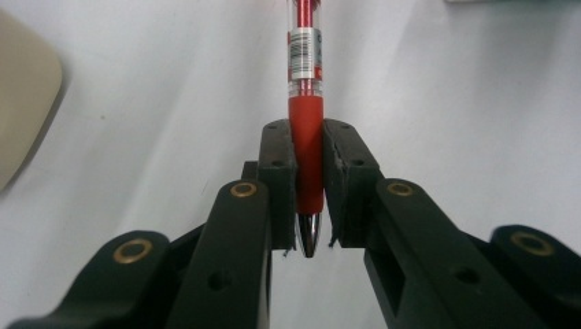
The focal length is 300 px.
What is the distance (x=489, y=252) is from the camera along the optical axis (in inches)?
2.50

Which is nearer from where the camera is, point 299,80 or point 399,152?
point 299,80

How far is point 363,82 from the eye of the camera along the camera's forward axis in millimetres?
151

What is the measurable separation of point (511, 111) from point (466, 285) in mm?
142

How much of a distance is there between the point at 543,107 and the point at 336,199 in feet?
0.468

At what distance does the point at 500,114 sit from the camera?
0.501 ft

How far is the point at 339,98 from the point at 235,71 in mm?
54

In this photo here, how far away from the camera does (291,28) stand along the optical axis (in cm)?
9.5

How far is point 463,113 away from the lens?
152 mm

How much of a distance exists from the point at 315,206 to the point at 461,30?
13.1cm

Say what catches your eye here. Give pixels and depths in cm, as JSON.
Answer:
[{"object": "red pen", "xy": [306, 129], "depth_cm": 9.7}, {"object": "beige square cup", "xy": [21, 103], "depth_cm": 11.9}]

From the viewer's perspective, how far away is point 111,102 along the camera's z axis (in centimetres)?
14.3

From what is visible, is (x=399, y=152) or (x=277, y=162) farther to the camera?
(x=399, y=152)

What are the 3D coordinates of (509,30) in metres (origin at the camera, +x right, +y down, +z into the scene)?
(0.117, -0.072, 0.158)

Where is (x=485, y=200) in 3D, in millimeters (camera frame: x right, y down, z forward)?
(97, 18, 148)

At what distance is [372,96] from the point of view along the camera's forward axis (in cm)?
15.0

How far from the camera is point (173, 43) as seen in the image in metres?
0.148

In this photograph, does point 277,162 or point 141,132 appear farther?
point 141,132
